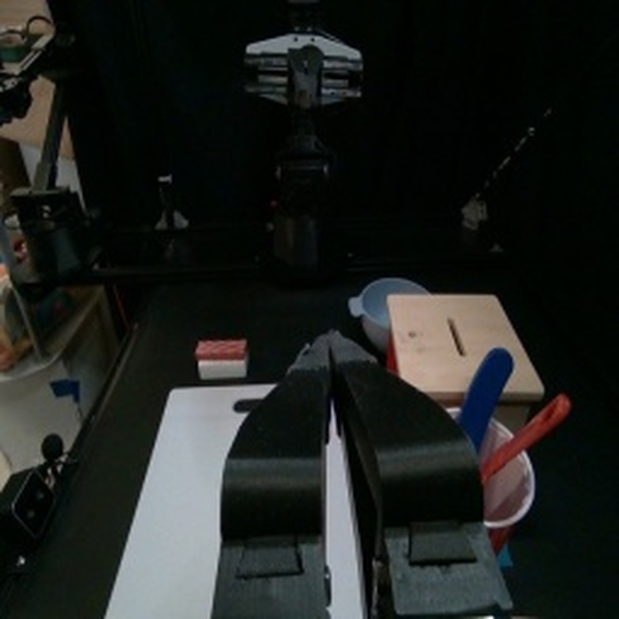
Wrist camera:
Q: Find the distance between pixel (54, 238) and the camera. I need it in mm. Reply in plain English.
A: The camera is separated from pixel (54, 238) by 708 millimetres.
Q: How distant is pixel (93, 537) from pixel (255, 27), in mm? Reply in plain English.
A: Measured point to point, pixel (255, 27) and pixel (93, 537) are 748 millimetres apart.
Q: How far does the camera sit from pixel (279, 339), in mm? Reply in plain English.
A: The distance between the lens and pixel (279, 339) is 649 millimetres.
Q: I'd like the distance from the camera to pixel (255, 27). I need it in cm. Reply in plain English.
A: From the lens, pixel (255, 27) is about 79.1 centimetres away.
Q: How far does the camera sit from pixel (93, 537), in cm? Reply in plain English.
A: Pixel (93, 537) has a depth from the camera of 40.5 centimetres.
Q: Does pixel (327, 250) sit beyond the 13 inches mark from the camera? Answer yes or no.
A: Yes.
